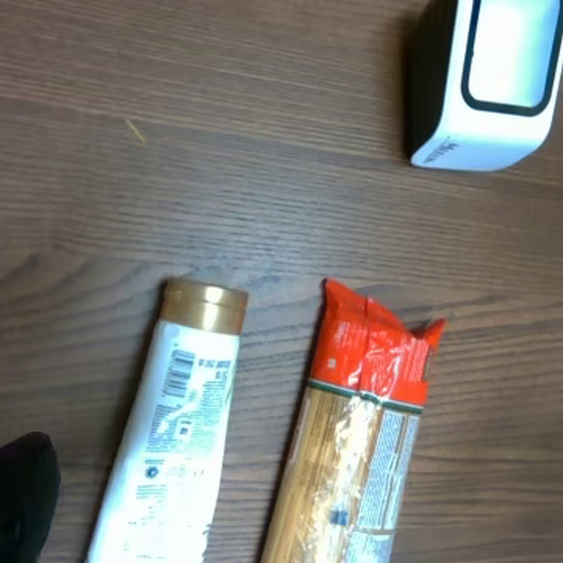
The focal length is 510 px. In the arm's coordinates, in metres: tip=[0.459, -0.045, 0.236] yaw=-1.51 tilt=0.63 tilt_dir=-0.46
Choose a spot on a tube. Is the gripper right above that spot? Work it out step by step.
Tube: at (158, 501)
Spot straight below the gripper: (192, 369)
Error right in the picture ~ -0.016 m
Error up in the picture ~ -0.074 m
Picture right, in the arm's axes = (cos(yaw), sin(yaw)) = (cos(-1.51), sin(-1.51)) = (0.061, -0.998)
Picture up, in the arm's axes = (-sin(yaw), cos(yaw)) = (0.998, 0.061)
Move = error right * picture right + error up * picture up = -0.016 * (0.061, -0.998) + (-0.074) * (0.998, 0.061) = (-0.075, 0.011) m
New position = tip + move = (0.459, -0.045) + (-0.075, 0.011) = (0.384, -0.034) m
Length of the move = sqrt((-0.075)**2 + 0.011**2) = 0.076 m
Lined up (within 0.02 m)? 0.076 >= 0.02, so no
